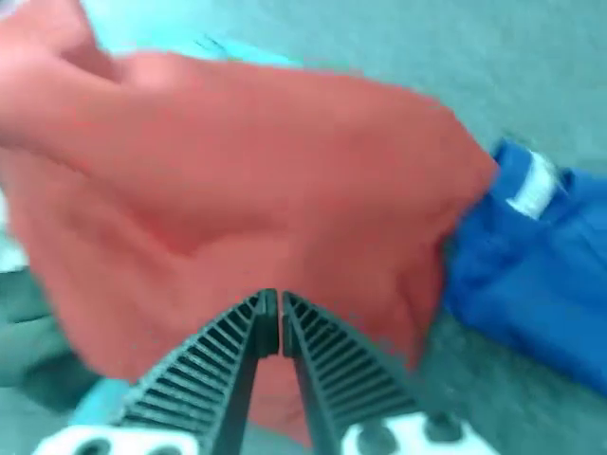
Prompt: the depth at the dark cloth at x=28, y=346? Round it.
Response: ~19 centimeters

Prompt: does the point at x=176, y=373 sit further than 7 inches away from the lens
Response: nope

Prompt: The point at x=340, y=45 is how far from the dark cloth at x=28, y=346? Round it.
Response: ~27 centimeters

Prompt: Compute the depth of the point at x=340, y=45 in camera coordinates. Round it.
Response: ~32 centimeters

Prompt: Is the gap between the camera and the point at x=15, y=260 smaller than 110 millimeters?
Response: nope

